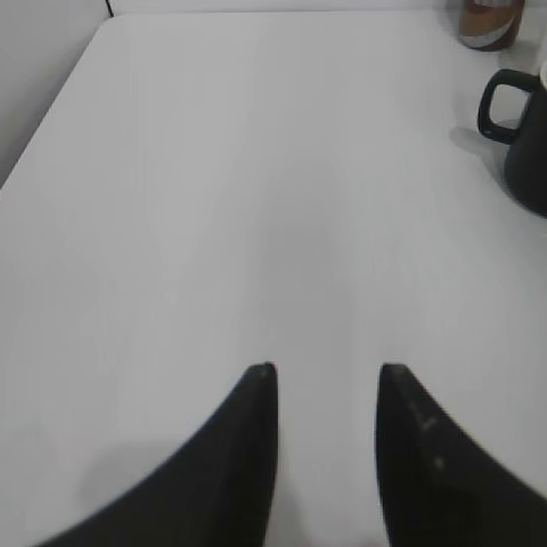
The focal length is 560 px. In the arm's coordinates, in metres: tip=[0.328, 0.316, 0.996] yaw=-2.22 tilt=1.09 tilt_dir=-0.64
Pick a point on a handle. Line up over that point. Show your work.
Handle: pixel (521, 80)
Going straight down, the gripper lands: below the picture
Offset right in the picture: about 0.133 m
Offset up in the picture: about 0.285 m
Picture right, in the arm's axes = (cos(yaw), sin(yaw)) = (cos(-2.22), sin(-2.22)) = (-0.605, -0.797)
Picture up, in the arm's axes = (-sin(yaw), cos(yaw)) = (0.797, -0.605)
Move = offset right * picture right + offset up * picture up = 0.133 * (-0.605, -0.797) + 0.285 * (0.797, -0.605) = (0.147, -0.278) m
Goal = tip + move = (0.328, 0.316) + (0.147, -0.278) = (0.475, 0.038) m
Distance to move = sqrt(0.147^2 + (-0.278)^2) = 0.314 m
Lined up before the move (within 0.02 m)? 0.314 >= 0.02, so no
